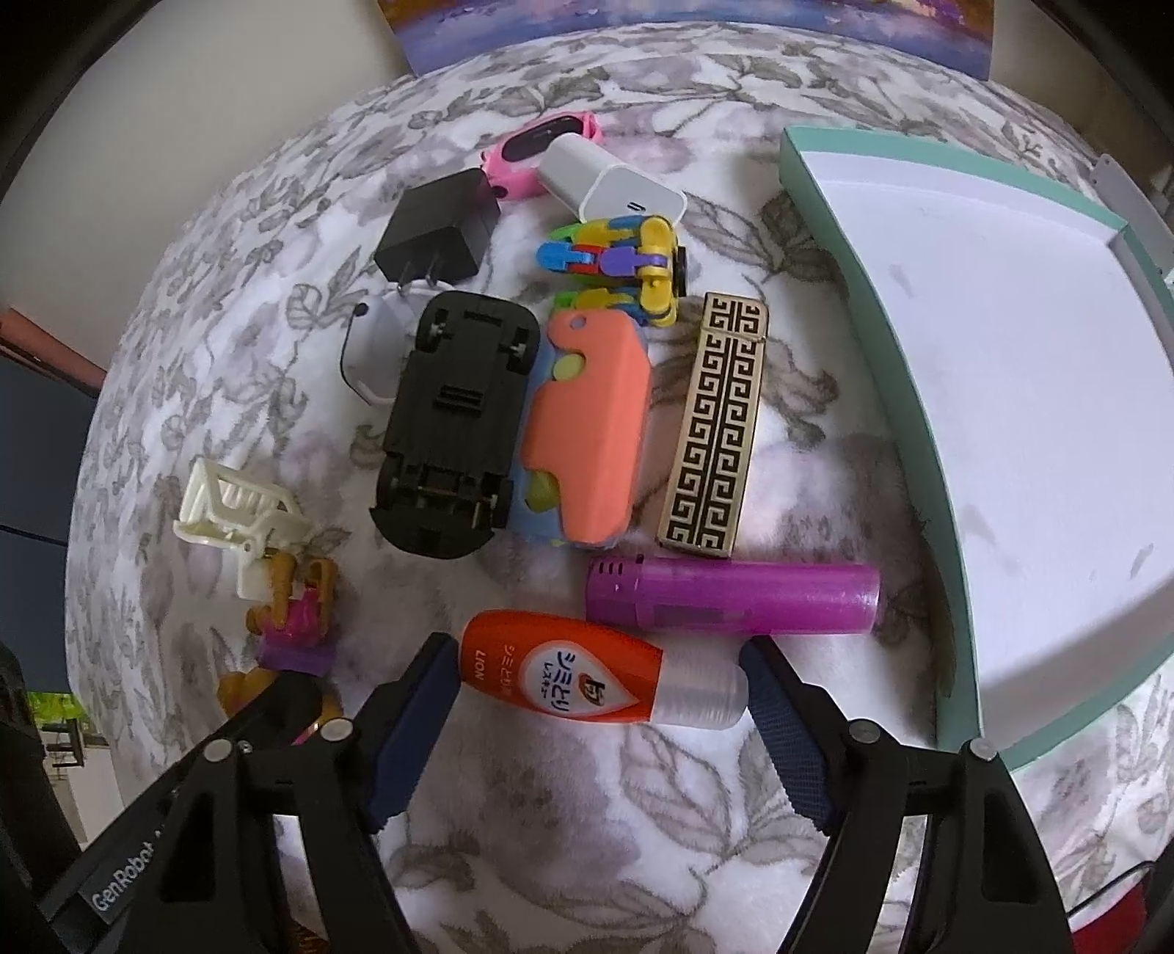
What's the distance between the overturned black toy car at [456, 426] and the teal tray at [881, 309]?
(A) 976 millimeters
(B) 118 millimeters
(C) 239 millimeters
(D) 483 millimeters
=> (B) 118 millimeters
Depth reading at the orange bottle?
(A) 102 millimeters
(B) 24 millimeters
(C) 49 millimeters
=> (A) 102 millimeters
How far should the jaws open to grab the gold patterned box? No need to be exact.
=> 20 millimeters
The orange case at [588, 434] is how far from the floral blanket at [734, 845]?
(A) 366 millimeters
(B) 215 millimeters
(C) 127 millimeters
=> (C) 127 millimeters
